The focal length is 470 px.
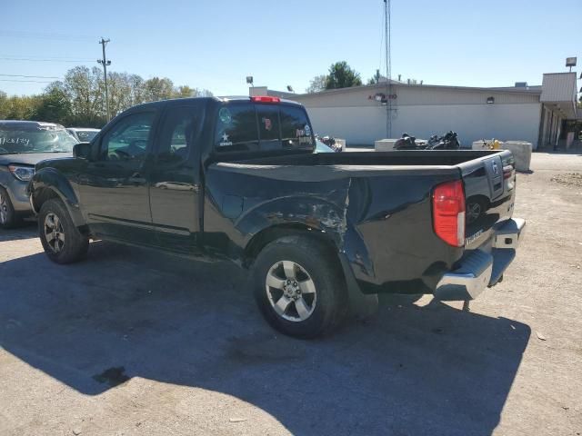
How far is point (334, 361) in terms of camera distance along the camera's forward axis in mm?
3557

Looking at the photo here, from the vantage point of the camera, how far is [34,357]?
369cm

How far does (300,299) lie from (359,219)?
2.94 ft

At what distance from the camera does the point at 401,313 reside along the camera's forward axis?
14.5ft

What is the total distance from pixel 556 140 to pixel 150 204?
46274mm

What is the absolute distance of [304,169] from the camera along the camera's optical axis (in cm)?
363

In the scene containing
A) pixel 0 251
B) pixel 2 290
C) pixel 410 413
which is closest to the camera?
pixel 410 413

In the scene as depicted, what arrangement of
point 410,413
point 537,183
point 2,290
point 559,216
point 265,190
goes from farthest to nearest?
point 537,183
point 559,216
point 2,290
point 265,190
point 410,413

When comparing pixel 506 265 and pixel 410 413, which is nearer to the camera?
pixel 410 413

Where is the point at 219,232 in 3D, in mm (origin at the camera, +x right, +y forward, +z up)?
(-635, 4223, -125)

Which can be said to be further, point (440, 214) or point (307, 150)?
point (307, 150)

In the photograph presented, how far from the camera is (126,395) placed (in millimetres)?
3170

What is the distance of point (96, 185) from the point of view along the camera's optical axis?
5316 millimetres

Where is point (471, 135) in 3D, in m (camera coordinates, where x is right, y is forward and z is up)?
(13.04, 34.28, 5.95)

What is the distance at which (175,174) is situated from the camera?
14.6 feet

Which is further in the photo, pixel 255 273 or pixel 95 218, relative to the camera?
pixel 95 218

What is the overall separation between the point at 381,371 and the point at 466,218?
4.10 feet

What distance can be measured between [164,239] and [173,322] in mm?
866

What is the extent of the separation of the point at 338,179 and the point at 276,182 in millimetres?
566

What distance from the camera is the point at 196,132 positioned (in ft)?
14.3

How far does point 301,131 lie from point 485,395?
3.42 m

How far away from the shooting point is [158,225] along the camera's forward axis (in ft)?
15.5

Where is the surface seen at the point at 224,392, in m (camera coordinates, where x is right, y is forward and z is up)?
(-0.45, 3.18, -1.17)
